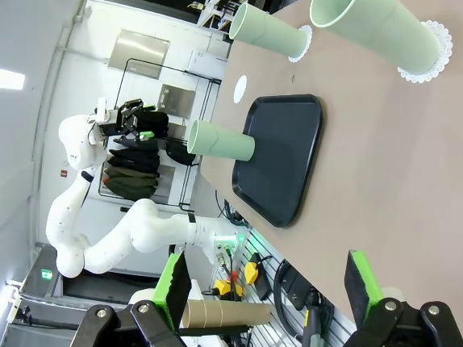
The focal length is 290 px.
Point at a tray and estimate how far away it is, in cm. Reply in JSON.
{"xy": [284, 123], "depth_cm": 63.1}
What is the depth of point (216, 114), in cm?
111.7
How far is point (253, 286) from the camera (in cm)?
91.6
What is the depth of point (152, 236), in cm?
91.9
